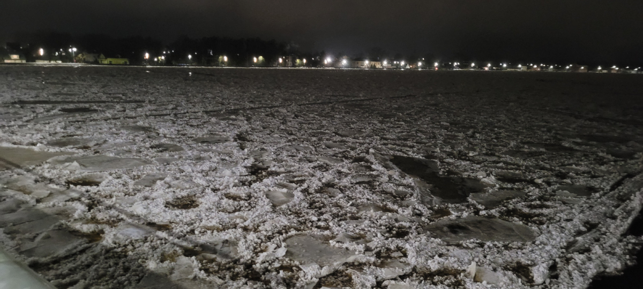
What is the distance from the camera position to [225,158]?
138 inches

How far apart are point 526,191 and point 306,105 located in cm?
556

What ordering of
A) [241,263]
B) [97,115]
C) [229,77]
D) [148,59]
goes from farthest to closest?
[148,59] > [229,77] > [97,115] > [241,263]

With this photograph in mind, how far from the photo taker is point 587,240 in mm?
2078

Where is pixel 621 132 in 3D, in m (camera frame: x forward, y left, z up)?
(5.81, -4.77, 0.18)

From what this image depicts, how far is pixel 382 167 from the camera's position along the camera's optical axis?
348 cm

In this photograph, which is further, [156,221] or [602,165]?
[602,165]

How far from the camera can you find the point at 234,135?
4.61m

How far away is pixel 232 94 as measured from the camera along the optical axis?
9836 mm

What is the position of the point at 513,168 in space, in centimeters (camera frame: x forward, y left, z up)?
(354, -186, -24)

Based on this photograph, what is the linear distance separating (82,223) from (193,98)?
6774mm

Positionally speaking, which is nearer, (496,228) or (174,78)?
(496,228)

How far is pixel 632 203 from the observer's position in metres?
2.69

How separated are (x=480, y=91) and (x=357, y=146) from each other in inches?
440

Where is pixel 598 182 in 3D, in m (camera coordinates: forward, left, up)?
(3.16, -2.39, -0.33)

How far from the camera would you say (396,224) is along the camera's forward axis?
7.39 feet

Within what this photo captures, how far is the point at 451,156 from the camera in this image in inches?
156

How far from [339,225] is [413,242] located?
0.44m

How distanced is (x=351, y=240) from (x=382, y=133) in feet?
10.6

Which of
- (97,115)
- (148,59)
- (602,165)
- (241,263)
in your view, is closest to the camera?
(241,263)

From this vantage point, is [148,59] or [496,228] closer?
[496,228]

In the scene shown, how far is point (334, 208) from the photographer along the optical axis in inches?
96.6

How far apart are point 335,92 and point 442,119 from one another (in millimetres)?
5508
